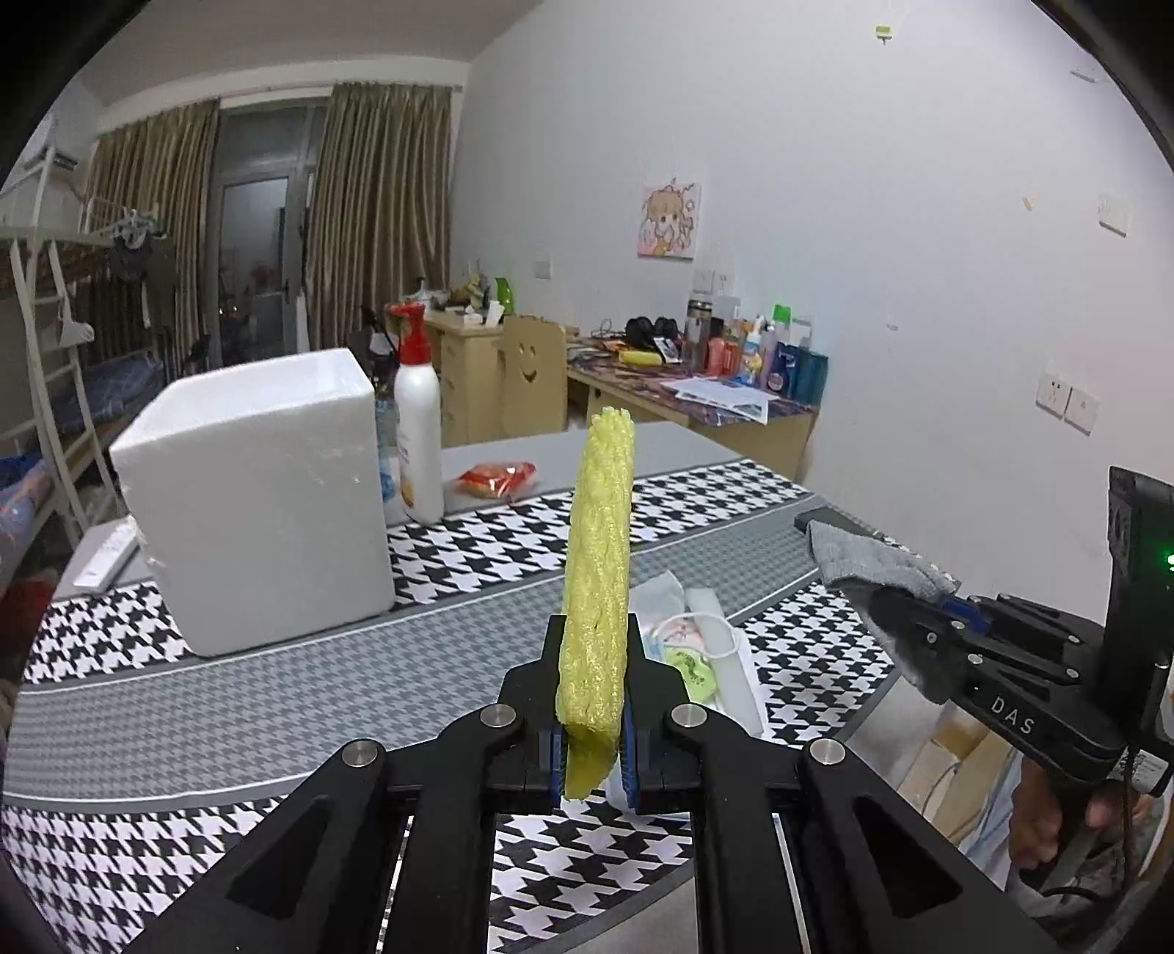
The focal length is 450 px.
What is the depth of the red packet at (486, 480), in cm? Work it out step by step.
Real size ≈ 8.0 cm
Opposite edges: (457, 482), (532, 479)
Size in the image = √((532 - 457)² + (482 - 479)²) = 75 px
Distance from the camera = focal length · real size / size in the image = 450 · 8.0 / 75 = 48.0 cm
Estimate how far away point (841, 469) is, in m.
1.145
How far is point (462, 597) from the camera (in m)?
0.326
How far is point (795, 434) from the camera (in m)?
1.134
